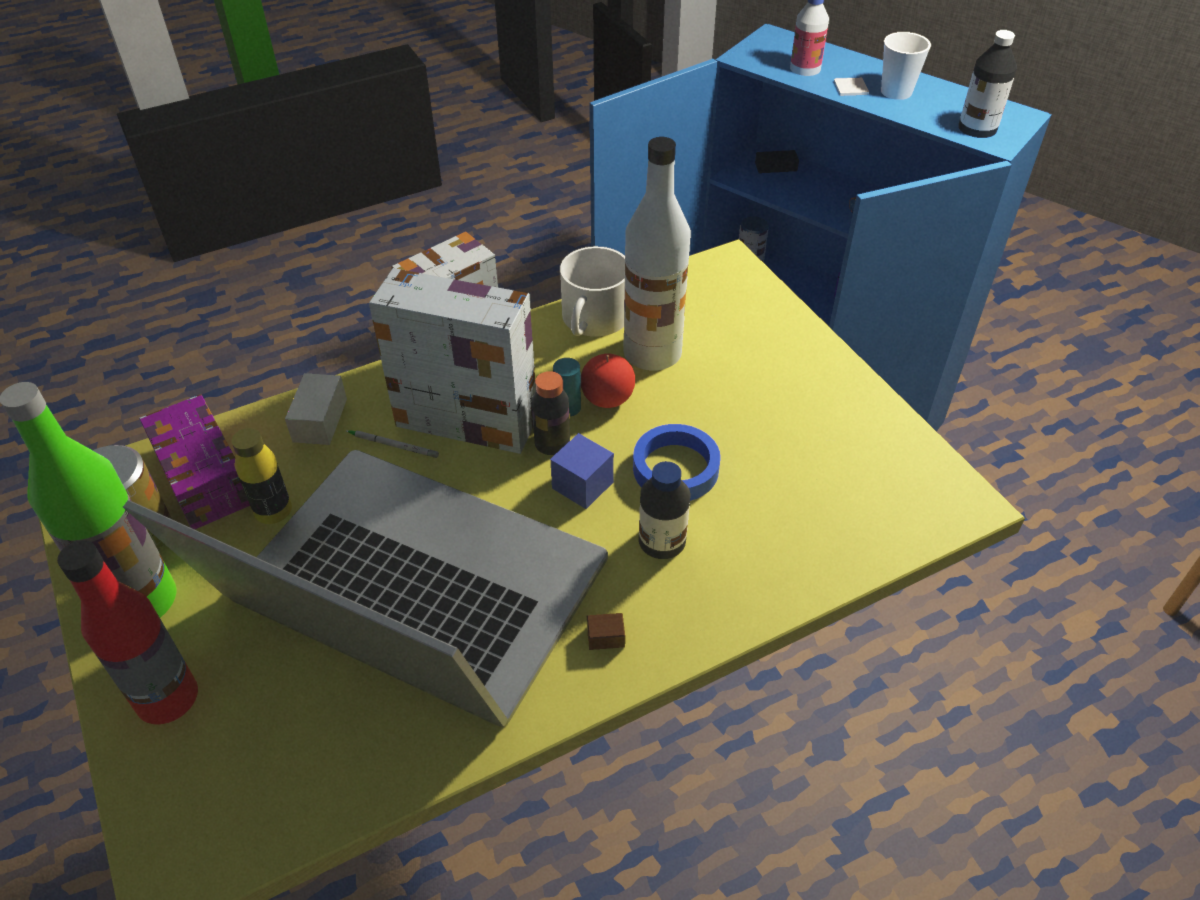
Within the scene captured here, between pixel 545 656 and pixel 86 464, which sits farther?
pixel 545 656

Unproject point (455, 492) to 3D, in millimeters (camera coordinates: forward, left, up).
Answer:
(1167, 163, -48)

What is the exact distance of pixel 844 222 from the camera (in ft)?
7.08

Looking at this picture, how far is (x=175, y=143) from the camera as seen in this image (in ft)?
9.00

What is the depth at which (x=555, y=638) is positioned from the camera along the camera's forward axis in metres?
1.04

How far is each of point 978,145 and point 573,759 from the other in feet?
4.42

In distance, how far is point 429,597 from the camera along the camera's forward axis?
3.511ft

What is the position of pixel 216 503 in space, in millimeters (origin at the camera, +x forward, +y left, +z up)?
(1140, 423, -59)

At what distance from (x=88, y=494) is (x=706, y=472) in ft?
2.06

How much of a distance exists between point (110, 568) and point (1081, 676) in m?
1.82

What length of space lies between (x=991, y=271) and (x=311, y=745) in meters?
1.72

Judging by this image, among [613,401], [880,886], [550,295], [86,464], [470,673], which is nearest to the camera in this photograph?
[470,673]

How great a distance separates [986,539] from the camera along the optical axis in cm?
114.3

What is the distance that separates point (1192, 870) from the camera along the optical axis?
1.80 meters

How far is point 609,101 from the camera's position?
1970mm

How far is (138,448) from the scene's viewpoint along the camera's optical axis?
123.0cm

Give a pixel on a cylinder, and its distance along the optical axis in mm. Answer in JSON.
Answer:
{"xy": [570, 382], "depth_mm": 1221}

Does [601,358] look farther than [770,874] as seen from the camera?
No
